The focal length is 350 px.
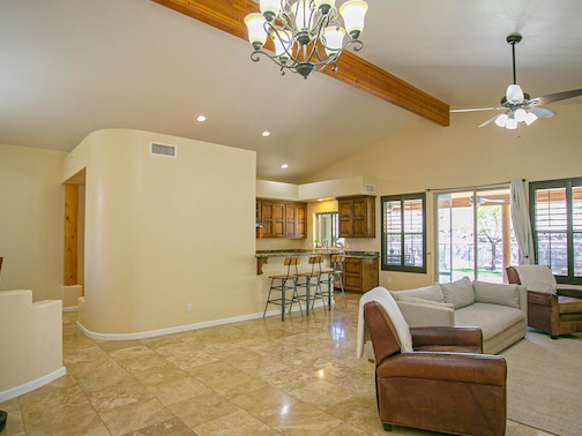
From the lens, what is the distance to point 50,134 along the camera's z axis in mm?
6056

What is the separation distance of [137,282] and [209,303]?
1.10m

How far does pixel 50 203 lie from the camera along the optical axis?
670 cm

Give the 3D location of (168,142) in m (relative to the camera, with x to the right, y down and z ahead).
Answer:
(-1.71, -1.05, 5.02)

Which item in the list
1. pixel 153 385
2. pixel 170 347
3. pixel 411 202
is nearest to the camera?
pixel 153 385

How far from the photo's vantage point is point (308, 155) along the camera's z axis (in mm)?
8767

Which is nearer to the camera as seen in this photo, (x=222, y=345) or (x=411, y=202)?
(x=222, y=345)

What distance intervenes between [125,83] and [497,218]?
22.6 feet

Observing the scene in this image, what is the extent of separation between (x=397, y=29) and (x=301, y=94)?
2.27m

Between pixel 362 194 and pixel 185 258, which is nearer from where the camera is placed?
pixel 185 258

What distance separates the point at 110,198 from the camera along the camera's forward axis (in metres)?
4.69

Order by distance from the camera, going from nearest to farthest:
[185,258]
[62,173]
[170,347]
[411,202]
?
1. [170,347]
2. [185,258]
3. [62,173]
4. [411,202]

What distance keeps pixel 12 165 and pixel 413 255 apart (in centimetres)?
799

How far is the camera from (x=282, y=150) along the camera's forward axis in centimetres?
822

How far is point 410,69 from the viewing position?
5.49 m

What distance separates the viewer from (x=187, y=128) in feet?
21.3

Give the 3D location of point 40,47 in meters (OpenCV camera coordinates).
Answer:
(-2.81, -1.91, 4.12)

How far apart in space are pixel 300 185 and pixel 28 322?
737 cm

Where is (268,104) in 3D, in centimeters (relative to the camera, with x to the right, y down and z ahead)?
(-38, -197, 621)

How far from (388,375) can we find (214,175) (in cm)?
399

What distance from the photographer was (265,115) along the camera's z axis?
6547 millimetres

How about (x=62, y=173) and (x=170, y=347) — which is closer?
(x=170, y=347)

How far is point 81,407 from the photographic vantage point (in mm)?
2855
